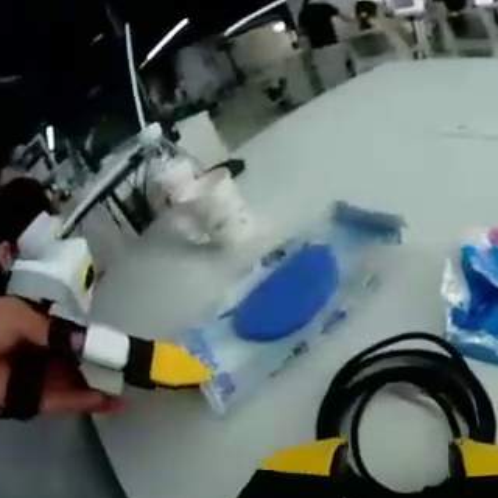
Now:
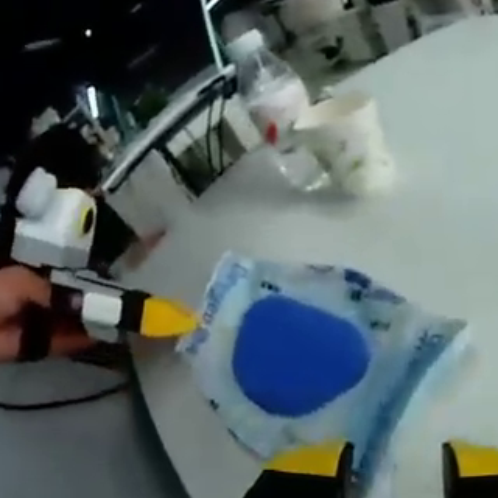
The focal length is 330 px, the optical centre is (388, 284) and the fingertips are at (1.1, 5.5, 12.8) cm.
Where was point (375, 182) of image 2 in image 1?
[237, 236]
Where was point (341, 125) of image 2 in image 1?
[206, 198]
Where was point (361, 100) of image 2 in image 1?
[222, 175]
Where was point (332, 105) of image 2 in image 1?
[208, 179]
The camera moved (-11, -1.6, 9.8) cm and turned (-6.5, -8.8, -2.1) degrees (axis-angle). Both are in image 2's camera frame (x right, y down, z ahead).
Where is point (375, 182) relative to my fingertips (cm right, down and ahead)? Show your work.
Match in image 1: (237, 236)
Lens distortion: too large to triangulate
Depth by eye ≈ 27.8 cm
Right of the camera ≈ -1.1 cm
Down from the camera ≈ -8.8 cm
From the fingertips = (right, down, depth) − fingertips = (-1.1, -8.8, 27.8) − (1.1, 5.5, 12.8) = (-2.2, -14.3, 15.0) cm
Is that point where the fingertips would close? no
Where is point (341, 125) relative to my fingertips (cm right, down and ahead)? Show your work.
Match in image 1: (206, 198)
Lens distortion: too large to triangulate
Depth by eye ≈ 22.6 cm
Right of the camera ≈ -3.5 cm
Down from the camera ≈ -12.0 cm
From the fingertips = (right, down, depth) − fingertips = (-3.5, -12.0, 22.6) − (1.1, 5.5, 12.8) = (-4.6, -17.5, 9.8) cm
Is that point where the fingertips would close? no
